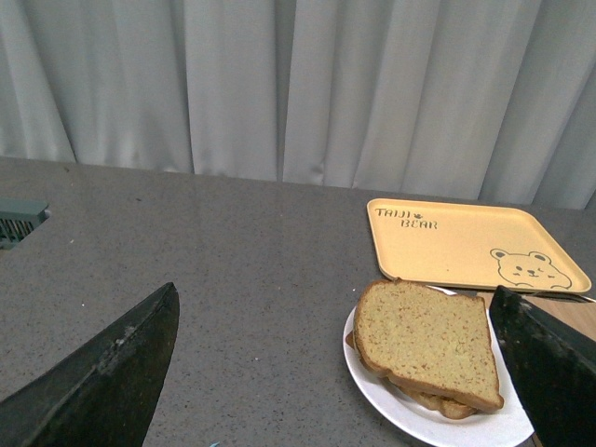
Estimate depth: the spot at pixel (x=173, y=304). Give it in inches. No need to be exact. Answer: 4 inches
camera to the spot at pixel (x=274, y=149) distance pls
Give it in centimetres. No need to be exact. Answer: 73 centimetres
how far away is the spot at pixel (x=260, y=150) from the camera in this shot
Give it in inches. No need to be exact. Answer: 29 inches
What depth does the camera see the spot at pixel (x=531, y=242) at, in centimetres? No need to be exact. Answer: 64 centimetres
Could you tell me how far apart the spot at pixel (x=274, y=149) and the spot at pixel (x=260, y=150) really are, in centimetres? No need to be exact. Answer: 3 centimetres
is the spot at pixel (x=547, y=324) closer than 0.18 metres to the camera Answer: yes
